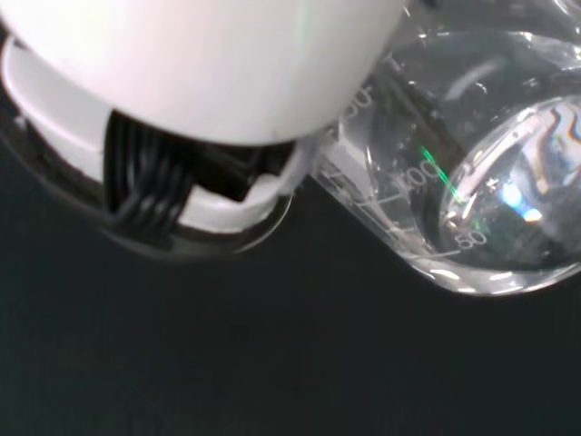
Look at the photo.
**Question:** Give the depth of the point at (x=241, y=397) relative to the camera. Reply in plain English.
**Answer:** Roughly 23.3 centimeters.

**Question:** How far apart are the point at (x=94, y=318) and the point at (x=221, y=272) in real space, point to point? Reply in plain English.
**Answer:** About 6.7 centimeters, straight-line.

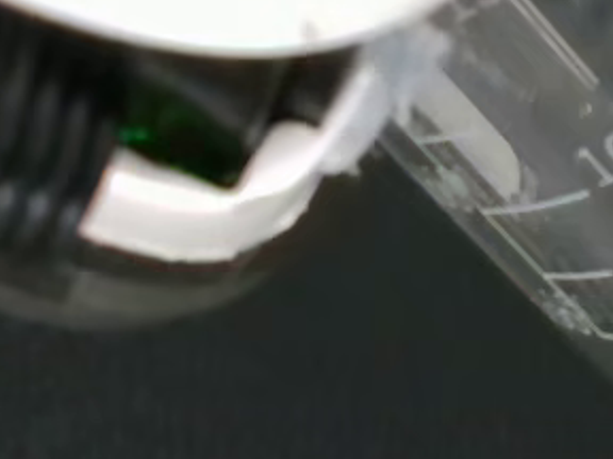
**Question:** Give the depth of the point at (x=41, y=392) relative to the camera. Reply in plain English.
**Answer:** Roughly 27.3 centimeters.

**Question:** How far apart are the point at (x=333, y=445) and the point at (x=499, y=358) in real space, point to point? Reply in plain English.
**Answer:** About 4.4 centimeters, straight-line.

